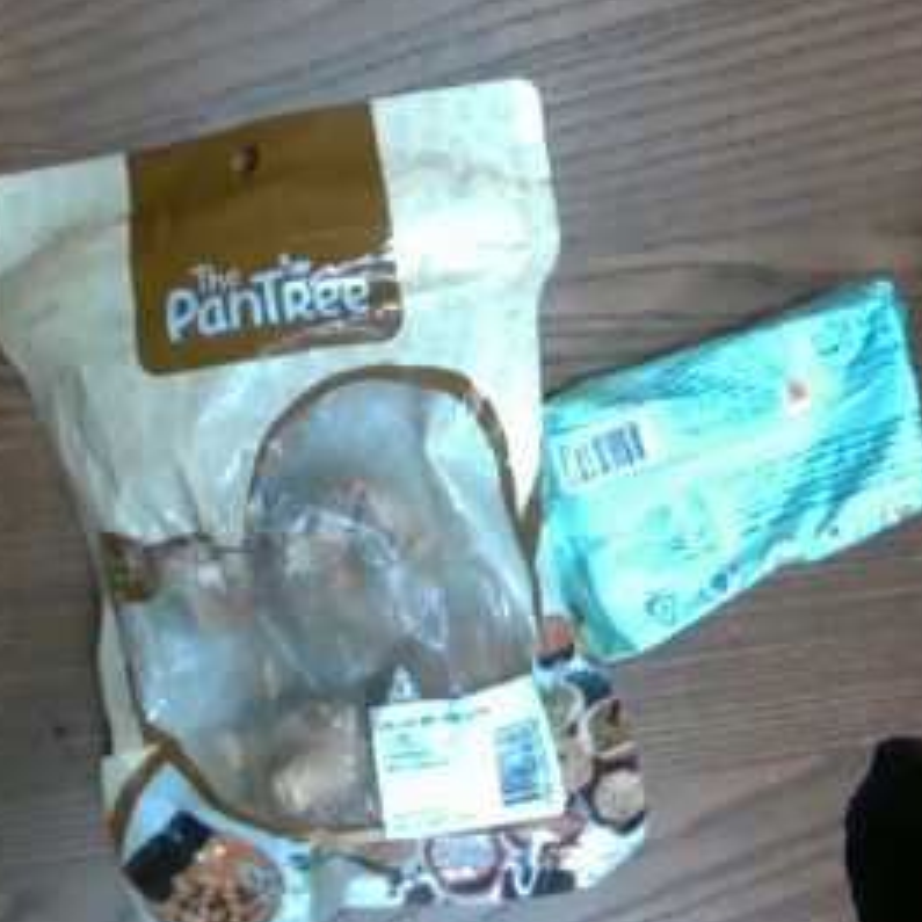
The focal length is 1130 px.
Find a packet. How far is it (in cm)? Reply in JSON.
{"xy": [266, 280], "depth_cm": 29.0}
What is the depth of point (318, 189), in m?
0.295
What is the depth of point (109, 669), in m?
0.313
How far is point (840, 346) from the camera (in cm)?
31.8
